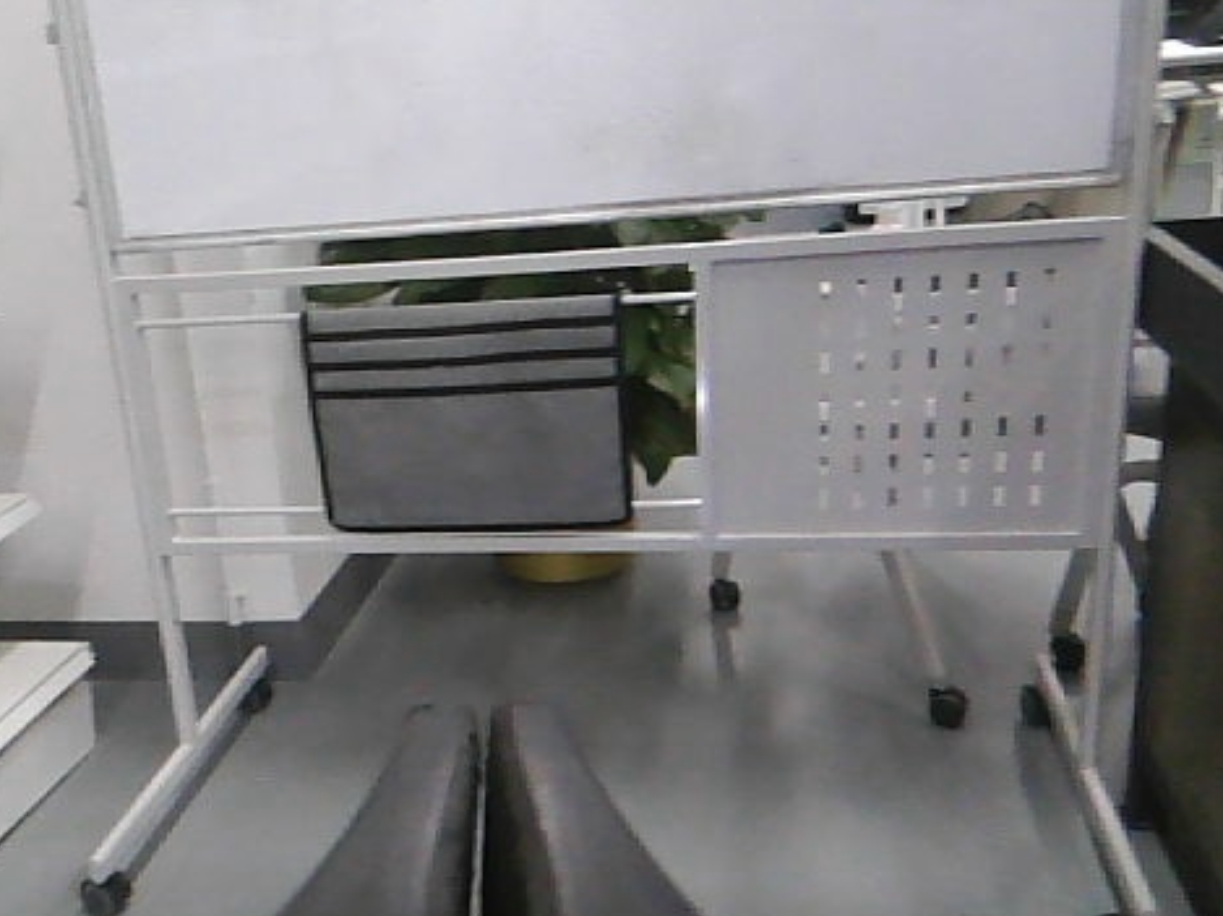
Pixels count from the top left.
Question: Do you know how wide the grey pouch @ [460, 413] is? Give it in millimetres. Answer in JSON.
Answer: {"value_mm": 391}

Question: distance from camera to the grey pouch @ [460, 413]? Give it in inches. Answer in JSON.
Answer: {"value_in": 63.3}

